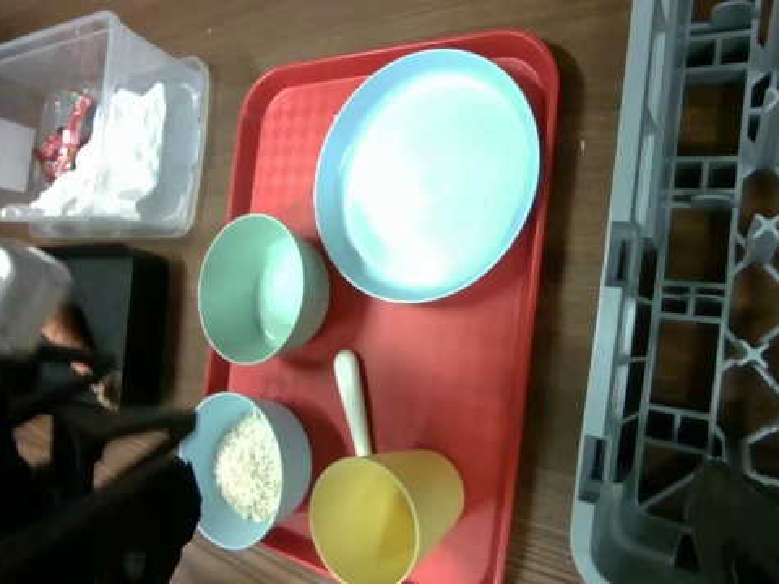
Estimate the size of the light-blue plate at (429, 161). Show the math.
Real size: about 18.5 cm
Edges: (368, 294), (486, 59)
Apparent size = sqrt((486 - 368)^2 + (294 - 59)^2) = 263 px
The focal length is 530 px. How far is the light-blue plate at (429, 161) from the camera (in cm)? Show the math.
Depth = focal length * real size / apparent size = 530 * 18.5 / 263 = 37.3 cm
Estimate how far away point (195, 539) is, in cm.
48.8
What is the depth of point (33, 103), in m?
0.642
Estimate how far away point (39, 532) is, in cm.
6.4
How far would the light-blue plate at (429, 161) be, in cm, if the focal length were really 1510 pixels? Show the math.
Depth = focal length * real size / apparent size = 1510 * 18.5 / 263 = 106.2 cm
